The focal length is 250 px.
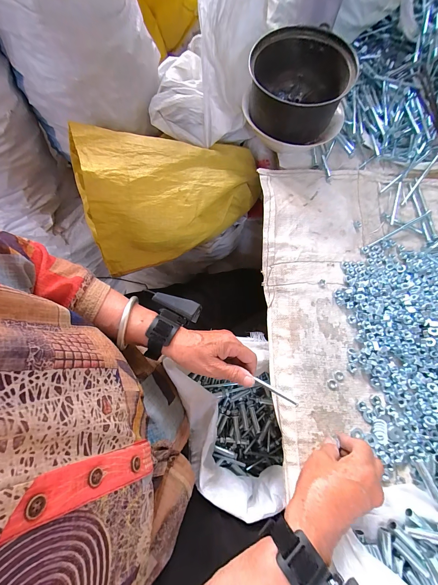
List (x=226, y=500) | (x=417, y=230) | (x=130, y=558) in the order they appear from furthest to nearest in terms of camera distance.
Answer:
(x=417, y=230) → (x=226, y=500) → (x=130, y=558)

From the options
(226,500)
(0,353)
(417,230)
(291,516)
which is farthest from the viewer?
(417,230)

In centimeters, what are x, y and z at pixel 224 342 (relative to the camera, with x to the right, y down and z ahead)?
(0.8, 6.8, 33.1)

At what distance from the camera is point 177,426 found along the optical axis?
378 mm

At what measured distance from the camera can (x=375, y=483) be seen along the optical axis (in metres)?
0.27

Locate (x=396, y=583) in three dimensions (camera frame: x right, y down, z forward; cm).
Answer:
(19.0, 31.2, 26.3)

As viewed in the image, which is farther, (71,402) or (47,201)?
(47,201)

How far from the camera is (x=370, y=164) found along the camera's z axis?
52.9 cm

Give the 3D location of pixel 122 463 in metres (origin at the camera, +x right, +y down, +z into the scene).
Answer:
(-0.086, 0.153, 0.220)

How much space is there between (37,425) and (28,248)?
0.21 m

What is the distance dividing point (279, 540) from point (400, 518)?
0.633 feet

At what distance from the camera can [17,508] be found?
6.04 inches

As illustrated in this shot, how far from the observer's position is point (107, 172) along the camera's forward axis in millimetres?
401

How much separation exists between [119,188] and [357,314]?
0.45 metres

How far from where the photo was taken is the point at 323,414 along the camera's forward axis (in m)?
0.36

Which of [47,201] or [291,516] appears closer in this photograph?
[291,516]

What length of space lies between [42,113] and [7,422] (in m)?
0.56

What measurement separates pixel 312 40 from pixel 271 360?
58.6cm

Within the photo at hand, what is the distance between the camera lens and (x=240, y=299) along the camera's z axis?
668mm

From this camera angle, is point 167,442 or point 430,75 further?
point 430,75

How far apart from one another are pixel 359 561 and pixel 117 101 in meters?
0.77

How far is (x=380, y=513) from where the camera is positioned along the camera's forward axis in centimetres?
31.3

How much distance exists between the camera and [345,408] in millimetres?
366
